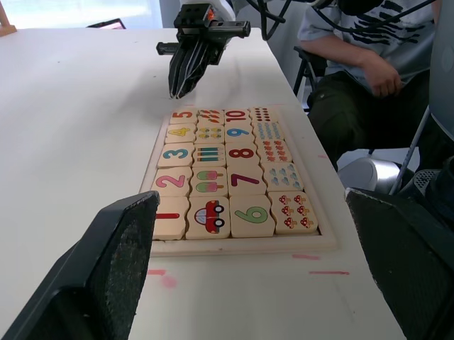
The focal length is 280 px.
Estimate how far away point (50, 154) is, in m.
0.25
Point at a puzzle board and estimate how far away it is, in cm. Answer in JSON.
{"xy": [251, 196], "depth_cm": 20.1}
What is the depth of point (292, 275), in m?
0.16
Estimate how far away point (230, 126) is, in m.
0.28
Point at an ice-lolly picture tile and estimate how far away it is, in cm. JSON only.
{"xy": [208, 215], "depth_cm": 18.7}
